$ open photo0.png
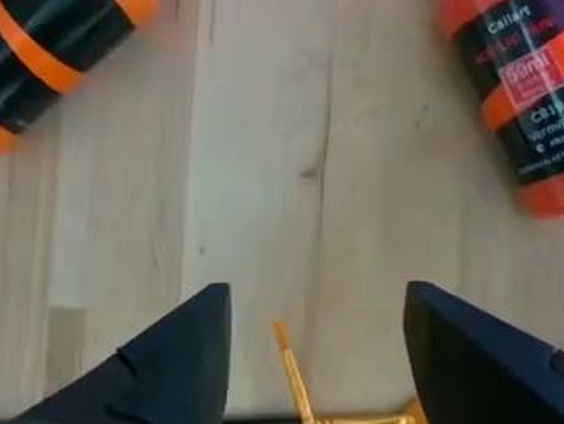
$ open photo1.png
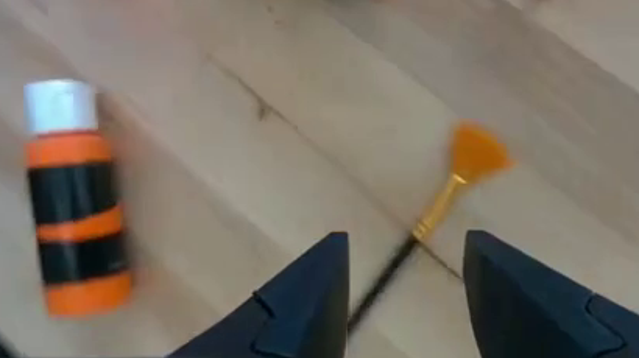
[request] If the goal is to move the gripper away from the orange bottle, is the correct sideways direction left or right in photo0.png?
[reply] Left.
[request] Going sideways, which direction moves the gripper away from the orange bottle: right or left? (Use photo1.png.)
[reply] Right.
